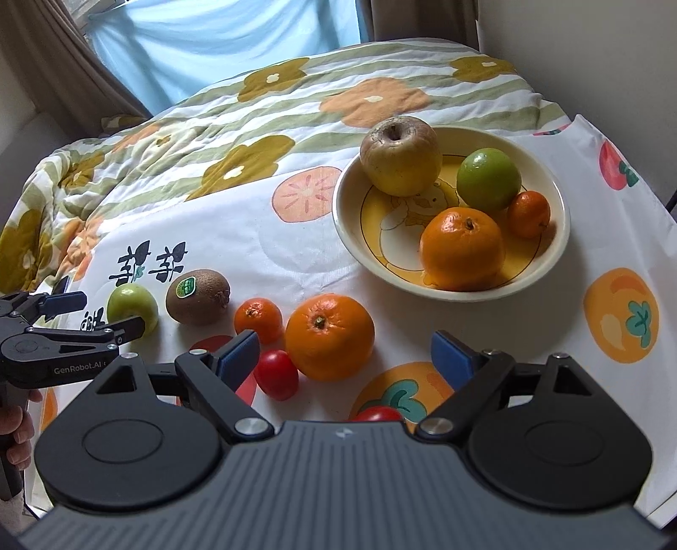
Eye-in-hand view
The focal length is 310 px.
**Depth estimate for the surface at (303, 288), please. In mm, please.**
256 mm.

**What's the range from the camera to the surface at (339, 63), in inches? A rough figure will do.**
37 in.

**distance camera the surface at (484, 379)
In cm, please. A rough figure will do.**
8 cm.

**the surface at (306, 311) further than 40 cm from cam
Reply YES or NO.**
NO.

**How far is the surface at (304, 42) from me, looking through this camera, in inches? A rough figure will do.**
49 in.

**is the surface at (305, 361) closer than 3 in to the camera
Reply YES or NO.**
NO.

